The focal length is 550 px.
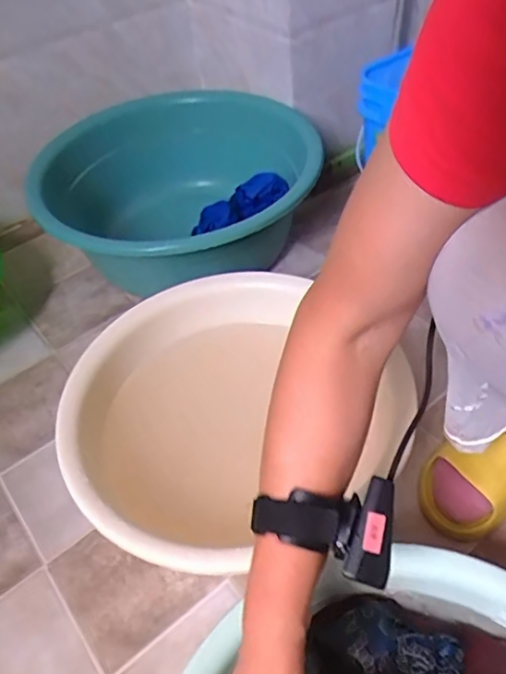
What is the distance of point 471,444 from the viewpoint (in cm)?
50.7

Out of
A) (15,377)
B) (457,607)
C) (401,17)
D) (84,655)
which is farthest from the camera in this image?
(401,17)

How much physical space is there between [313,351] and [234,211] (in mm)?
598

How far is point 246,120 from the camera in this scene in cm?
110.8

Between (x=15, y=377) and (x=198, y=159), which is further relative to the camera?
(x=198, y=159)

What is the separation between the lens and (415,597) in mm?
481

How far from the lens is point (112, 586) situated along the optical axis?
59.8cm

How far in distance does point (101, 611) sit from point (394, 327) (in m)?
0.448

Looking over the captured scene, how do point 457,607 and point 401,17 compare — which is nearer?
point 457,607

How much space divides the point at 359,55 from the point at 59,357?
72.2 centimetres

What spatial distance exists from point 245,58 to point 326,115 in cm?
17.6

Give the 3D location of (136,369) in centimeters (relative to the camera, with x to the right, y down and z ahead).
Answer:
(-15.2, 4.2, 71.2)

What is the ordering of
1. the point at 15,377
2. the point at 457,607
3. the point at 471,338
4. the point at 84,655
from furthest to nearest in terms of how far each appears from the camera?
the point at 15,377 → the point at 84,655 → the point at 457,607 → the point at 471,338

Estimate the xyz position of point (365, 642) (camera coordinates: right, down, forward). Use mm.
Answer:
(87, 238, 422)

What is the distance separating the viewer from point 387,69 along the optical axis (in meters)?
0.891

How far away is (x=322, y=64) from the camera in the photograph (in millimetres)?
928

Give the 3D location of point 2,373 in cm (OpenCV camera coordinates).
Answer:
(-37.6, 5.5, 82.2)

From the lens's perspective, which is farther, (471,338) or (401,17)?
(401,17)

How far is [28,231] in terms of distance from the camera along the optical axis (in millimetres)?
1087

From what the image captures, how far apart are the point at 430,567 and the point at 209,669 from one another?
0.202 meters

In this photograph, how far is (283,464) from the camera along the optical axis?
361 millimetres

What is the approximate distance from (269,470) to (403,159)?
0.210 metres

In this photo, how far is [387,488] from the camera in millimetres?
371
